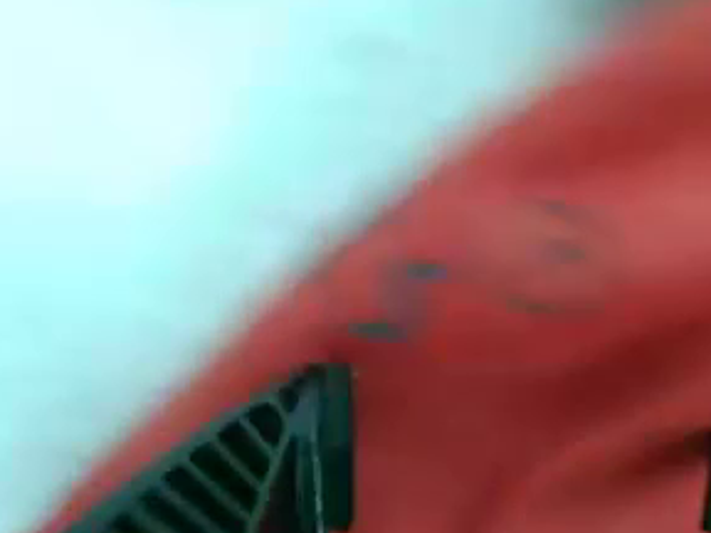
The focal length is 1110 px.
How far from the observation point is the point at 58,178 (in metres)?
0.147

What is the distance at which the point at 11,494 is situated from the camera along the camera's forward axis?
16.5cm

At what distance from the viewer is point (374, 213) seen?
146 millimetres

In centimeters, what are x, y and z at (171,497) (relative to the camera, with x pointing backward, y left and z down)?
(-10.7, 1.7, 2.2)

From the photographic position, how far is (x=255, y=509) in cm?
10.7

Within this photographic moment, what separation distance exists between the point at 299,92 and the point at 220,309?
0.105 ft

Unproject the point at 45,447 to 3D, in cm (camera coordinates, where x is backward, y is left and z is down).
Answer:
(-16.1, 4.4, 2.6)

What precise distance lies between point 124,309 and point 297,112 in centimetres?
3.6

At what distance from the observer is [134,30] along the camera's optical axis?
14.0 cm

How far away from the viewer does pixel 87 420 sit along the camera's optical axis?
6.28 inches

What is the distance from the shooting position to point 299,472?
4.72 inches

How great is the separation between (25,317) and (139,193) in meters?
0.024

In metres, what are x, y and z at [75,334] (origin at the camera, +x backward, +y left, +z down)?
(-0.155, 0.038, 0.009)

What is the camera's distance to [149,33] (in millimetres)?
140

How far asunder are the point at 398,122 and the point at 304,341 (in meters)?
0.030

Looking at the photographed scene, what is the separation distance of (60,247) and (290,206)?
3.1 cm

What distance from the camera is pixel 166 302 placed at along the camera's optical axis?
0.152 m
